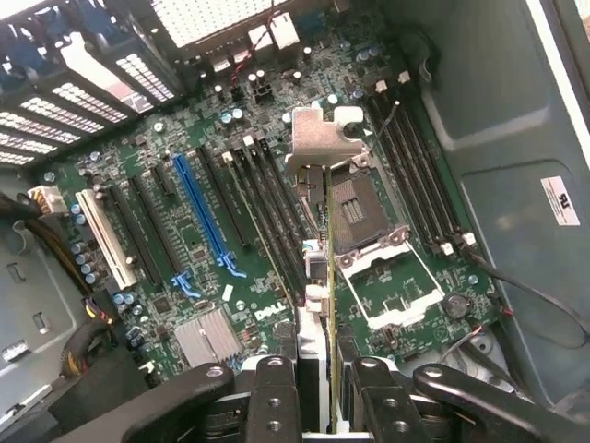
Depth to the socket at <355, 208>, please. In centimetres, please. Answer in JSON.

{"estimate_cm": 30.9}

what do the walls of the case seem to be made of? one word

metal

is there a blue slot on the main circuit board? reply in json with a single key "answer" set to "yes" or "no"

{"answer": "yes"}

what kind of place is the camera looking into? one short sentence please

it's looking into an open computer case with a circuit board mounted inside.

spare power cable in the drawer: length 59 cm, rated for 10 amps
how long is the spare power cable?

59 cm

